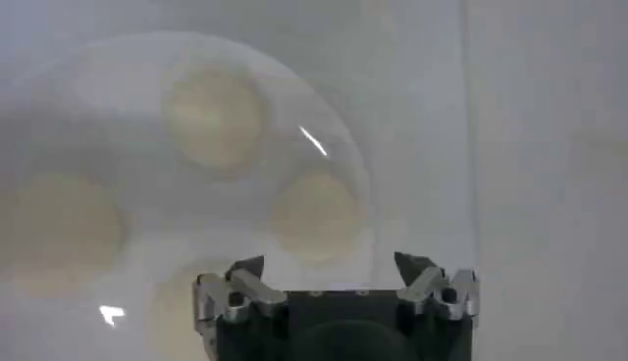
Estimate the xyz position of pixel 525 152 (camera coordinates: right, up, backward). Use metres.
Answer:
(0.293, 0.046, -0.443)

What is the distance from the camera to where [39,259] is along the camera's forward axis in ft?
0.73

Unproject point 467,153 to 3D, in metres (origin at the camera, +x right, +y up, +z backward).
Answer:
(0.190, 0.040, -0.400)

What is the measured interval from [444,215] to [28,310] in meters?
0.39

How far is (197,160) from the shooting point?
0.27 m

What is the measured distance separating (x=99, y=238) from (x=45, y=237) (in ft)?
0.11

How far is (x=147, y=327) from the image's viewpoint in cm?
24.7

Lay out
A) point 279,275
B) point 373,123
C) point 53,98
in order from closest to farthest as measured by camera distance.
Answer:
point 53,98 < point 279,275 < point 373,123

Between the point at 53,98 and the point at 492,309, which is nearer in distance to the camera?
the point at 53,98

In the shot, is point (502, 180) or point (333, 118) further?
point (502, 180)

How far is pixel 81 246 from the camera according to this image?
0.23 meters

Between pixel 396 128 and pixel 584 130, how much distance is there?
1.189 feet

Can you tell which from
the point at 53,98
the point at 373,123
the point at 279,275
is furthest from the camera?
the point at 373,123

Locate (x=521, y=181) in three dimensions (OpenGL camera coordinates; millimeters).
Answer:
(282, 4, -436)

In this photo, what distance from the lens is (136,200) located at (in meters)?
0.25

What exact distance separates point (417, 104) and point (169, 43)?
265 mm

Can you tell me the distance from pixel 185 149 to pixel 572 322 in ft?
1.84

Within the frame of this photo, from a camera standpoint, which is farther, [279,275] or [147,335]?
[279,275]

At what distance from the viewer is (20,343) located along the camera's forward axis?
0.705 feet

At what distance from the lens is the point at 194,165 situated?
26.9 centimetres

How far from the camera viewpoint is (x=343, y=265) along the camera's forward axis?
0.31m

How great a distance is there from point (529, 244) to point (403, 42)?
0.32 m

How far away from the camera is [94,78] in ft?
0.77
